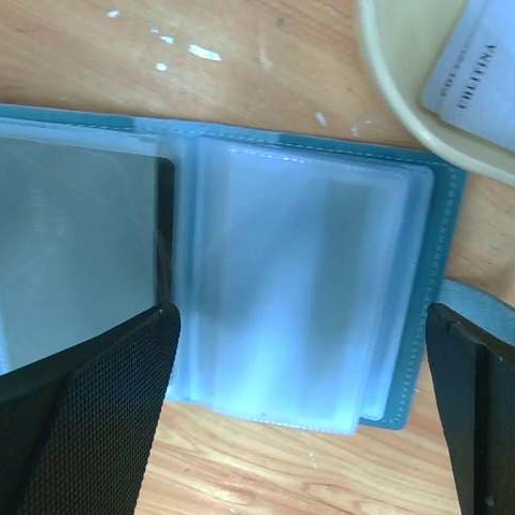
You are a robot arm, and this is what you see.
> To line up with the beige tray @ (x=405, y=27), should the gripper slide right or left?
right
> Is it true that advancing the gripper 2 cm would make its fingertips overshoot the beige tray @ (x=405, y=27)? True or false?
false
